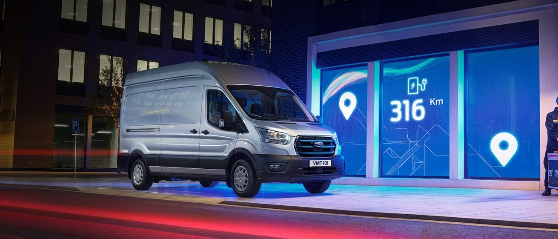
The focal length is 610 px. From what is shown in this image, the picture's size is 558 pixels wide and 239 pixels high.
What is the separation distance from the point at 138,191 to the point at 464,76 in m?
9.37

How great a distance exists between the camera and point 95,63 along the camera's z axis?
37413 millimetres

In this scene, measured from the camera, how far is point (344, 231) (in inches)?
310

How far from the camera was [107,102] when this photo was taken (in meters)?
33.0

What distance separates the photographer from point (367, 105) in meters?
19.0

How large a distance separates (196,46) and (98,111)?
10447 mm

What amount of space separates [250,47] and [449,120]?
30.6 ft

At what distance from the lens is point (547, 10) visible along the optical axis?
15489mm

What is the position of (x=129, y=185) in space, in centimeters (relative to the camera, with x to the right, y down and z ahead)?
(-448, 197, 1840)

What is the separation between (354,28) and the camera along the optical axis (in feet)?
63.8

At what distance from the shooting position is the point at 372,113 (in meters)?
18.9

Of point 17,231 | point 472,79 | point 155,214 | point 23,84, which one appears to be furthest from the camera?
point 23,84

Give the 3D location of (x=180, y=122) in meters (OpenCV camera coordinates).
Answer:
(-2.25, 0.06, 14.07)

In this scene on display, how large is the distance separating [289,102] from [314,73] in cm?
671

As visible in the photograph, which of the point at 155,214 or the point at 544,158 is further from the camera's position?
the point at 544,158

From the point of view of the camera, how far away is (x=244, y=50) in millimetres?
24869

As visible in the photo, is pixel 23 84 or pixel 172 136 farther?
pixel 23 84

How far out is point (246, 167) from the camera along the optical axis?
12.7 meters

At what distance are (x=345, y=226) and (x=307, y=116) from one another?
5.78m

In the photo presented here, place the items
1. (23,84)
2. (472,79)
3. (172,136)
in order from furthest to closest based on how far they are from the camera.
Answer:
(23,84)
(472,79)
(172,136)

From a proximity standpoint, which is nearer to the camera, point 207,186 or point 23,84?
point 207,186

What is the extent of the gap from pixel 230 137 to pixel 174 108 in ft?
6.86

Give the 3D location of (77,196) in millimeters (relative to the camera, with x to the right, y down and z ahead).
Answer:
(-4518, 1729, 13765)
